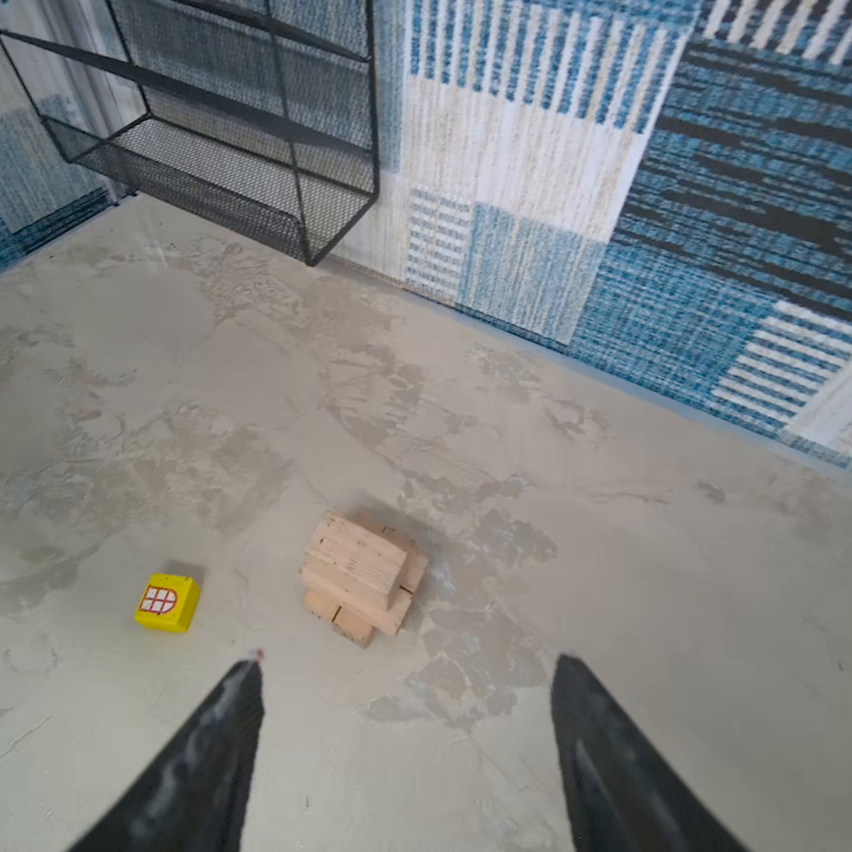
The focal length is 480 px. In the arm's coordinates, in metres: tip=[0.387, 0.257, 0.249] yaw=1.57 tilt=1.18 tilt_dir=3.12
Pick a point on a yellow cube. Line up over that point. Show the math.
Yellow cube: at (167, 605)
Going straight down, the gripper lands at: (385, 804)
Error right in the image ~ -0.141 m
Error up in the image ~ 0.096 m
Image right, in the arm's axes = (cos(yaw), sin(yaw)) = (cos(1.57), sin(1.57)) = (0.001, 1.000)
Image up, in the arm's axes = (-sin(yaw), cos(yaw)) = (-1.000, 0.001)
Move = error right * image right + error up * image up = -0.141 * (0.001, 1.000) + 0.096 * (-1.000, 0.001) = (-0.096, -0.141) m
Target = tip + move = (0.387, 0.257) + (-0.096, -0.141) = (0.291, 0.116) m
Distance to move = sqrt((-0.096)**2 + (-0.141)**2) = 0.171 m
Lined up before the move (within 0.02 m)? 0.171 >= 0.02, so no
